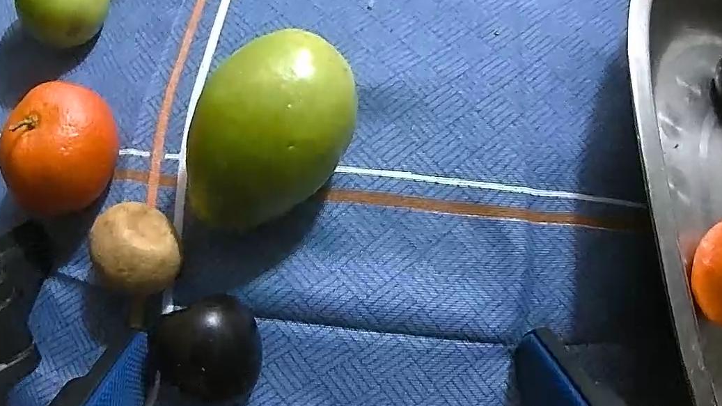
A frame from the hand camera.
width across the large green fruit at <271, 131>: 36 mm
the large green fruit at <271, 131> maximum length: 52 mm
